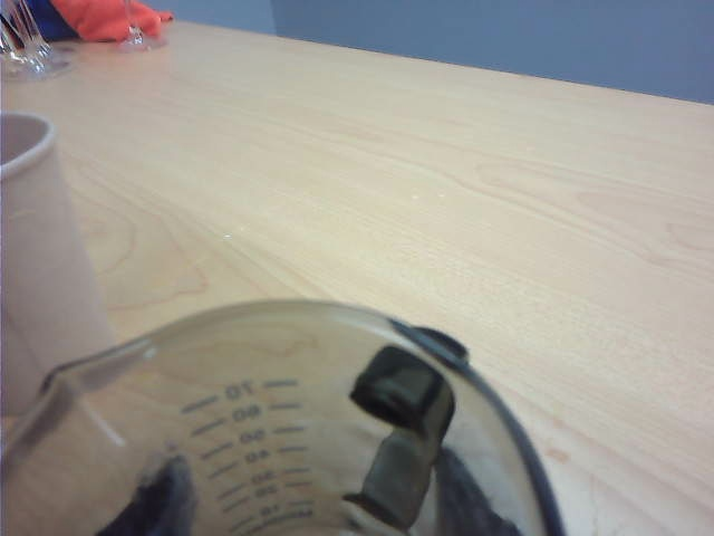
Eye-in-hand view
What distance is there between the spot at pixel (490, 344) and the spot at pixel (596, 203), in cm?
13.3 cm
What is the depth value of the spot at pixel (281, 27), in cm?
220.8 cm
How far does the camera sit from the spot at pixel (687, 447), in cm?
16.4 cm
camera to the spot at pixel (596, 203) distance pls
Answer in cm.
28.8 cm
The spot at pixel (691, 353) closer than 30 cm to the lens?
Yes
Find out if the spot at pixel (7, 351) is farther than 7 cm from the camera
Yes
